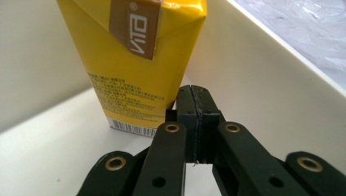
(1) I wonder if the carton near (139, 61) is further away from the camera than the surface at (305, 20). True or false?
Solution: false
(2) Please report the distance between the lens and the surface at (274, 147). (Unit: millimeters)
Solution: 125 mm
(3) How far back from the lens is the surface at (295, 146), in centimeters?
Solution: 11.1 cm
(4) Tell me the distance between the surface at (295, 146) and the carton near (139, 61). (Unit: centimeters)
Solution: 10.9 cm
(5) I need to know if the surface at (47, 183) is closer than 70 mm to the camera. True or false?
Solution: false
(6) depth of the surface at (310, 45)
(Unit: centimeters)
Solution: 17.9 cm
